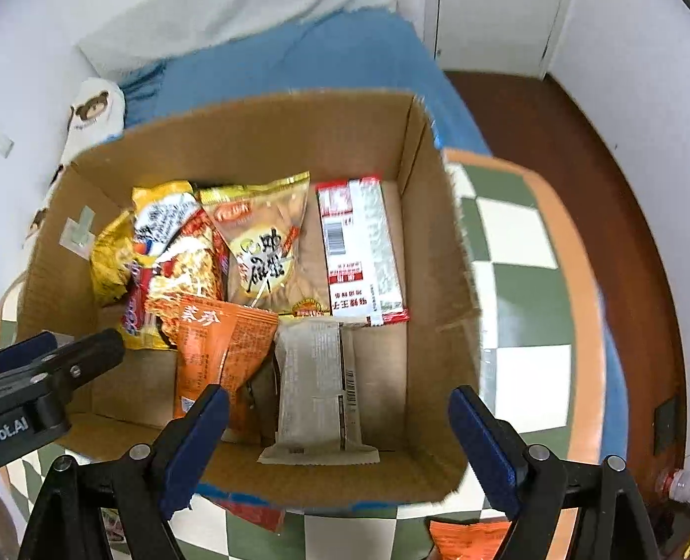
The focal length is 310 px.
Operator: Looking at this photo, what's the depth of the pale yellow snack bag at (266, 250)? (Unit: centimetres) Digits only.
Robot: 21
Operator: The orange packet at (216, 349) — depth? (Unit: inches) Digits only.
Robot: 8
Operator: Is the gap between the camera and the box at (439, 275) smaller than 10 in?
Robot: yes
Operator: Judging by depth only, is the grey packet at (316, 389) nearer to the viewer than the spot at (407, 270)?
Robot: yes
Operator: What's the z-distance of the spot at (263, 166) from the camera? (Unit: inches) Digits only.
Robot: 9
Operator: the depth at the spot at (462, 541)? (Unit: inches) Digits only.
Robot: 7
